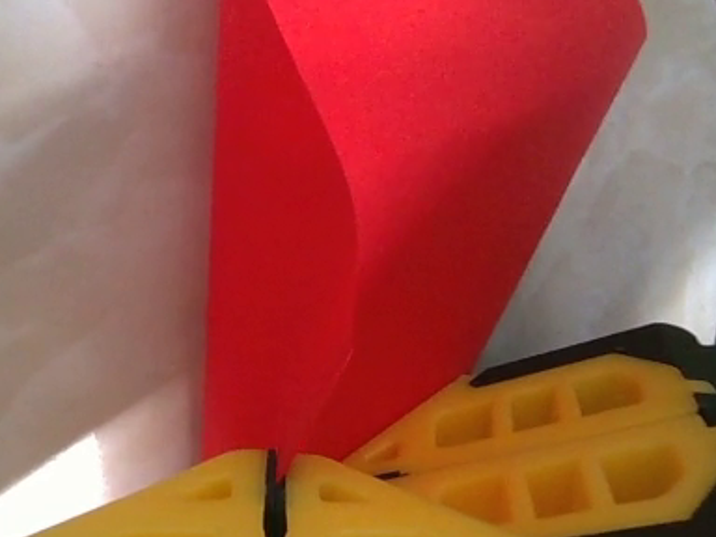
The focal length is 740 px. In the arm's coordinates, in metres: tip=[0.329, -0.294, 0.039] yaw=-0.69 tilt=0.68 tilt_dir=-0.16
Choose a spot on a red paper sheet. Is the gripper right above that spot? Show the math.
Red paper sheet: pixel (429, 30)
Where the gripper would land: (191, 429)
Offset right in the image ≈ 0.044 m
Offset up in the image ≈ 0.063 m
Image right, in the arm's axes = (cos(yaw), sin(yaw)) = (cos(-0.69), sin(-0.69)) = (0.771, -0.637)
Image up, in the arm's axes = (-sin(yaw), cos(yaw)) = (0.637, 0.771)
Move = offset right × image right + offset up × image up = 0.044 × (0.771, -0.637) + 0.063 × (0.637, 0.771) = (0.074, 0.021) m
New position = tip + move = (0.329, -0.294) + (0.074, 0.021) = (0.403, -0.273) m
Distance to move = √(0.074² + 0.021²) = 0.077 m
Lined up (within 0.02 m)? 0.077 ≥ 0.02, so no
